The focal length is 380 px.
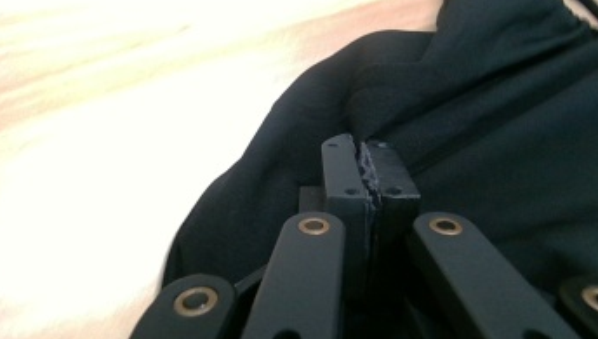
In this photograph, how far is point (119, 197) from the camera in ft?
0.436

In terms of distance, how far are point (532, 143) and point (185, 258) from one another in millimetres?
149

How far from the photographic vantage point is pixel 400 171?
9.4cm

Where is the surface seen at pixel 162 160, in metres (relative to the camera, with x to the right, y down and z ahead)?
(-0.049, -0.003, 0.140)

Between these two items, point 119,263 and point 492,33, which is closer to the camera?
point 119,263

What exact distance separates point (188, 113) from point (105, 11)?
0.054 meters

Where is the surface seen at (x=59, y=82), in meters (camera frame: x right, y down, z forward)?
(-0.086, -0.031, 0.139)

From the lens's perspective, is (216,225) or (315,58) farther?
(315,58)

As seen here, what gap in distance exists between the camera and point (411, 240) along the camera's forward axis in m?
0.076

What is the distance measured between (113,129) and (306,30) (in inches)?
3.64

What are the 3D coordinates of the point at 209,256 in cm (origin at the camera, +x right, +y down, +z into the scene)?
(-2.6, 2.5, 11.2)

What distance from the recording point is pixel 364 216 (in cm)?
8.4

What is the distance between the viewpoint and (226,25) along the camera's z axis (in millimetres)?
163

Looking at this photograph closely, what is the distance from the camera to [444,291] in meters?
0.060

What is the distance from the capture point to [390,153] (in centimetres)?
10.6

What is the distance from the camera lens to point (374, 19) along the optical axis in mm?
185

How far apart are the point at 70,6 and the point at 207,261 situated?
11.6 centimetres

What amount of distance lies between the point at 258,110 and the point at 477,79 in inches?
3.99

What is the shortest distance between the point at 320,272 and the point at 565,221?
0.139 meters

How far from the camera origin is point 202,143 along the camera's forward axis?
0.145 metres

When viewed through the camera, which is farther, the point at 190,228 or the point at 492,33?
the point at 492,33
